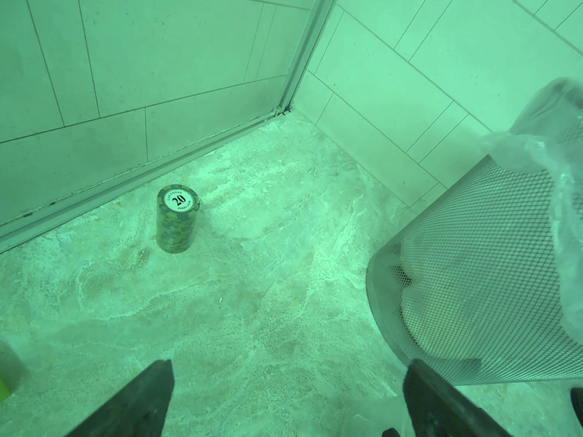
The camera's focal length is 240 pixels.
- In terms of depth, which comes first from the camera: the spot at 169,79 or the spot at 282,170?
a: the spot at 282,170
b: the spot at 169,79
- b
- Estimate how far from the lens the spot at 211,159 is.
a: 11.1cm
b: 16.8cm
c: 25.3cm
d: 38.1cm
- d
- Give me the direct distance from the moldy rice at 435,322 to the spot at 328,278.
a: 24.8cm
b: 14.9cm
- b
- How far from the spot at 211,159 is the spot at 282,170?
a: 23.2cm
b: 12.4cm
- b
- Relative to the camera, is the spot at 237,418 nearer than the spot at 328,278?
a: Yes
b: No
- a
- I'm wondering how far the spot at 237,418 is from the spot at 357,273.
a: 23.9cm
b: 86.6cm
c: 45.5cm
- a
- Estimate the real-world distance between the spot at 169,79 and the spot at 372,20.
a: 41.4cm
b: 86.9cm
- a
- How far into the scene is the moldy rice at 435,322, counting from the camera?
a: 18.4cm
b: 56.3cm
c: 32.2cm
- c
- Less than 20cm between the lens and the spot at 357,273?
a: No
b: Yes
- a
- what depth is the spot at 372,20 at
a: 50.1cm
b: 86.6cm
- a
